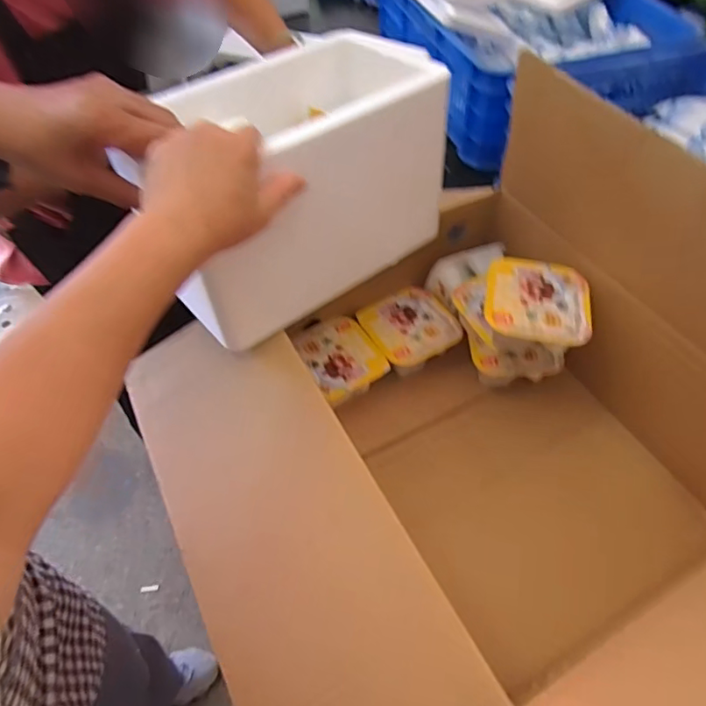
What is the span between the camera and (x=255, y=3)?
2.524 feet

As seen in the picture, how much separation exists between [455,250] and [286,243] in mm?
296

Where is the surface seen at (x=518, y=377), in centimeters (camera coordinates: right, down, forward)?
(20.7, 3.1, 67.1)

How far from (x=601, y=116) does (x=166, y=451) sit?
1.643ft

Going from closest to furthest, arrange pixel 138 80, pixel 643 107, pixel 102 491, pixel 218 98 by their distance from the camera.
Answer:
pixel 218 98
pixel 138 80
pixel 643 107
pixel 102 491

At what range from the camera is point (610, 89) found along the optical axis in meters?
0.901

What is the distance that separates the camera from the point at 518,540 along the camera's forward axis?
0.612 metres

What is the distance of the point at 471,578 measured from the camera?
597 millimetres

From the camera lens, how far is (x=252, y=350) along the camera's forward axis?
21.29 inches

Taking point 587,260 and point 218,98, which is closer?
point 218,98

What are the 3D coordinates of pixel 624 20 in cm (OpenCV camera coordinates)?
(48.7, -59.7, 96.4)

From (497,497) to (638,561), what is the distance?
0.158 metres

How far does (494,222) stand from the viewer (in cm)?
68.7

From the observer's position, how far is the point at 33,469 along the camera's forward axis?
0.258 m

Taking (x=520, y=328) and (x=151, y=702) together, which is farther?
(x=151, y=702)

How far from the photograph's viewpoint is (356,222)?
1.730ft

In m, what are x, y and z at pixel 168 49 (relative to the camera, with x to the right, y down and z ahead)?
(-0.260, -0.428, 0.757)

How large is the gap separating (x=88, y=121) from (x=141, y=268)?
0.139 m

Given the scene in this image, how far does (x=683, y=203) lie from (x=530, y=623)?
445mm

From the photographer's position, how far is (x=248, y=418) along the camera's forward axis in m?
0.503

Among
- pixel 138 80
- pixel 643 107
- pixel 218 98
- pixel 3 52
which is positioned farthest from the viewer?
pixel 643 107

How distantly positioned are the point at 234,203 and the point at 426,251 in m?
0.376

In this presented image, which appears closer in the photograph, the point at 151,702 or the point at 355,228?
the point at 355,228
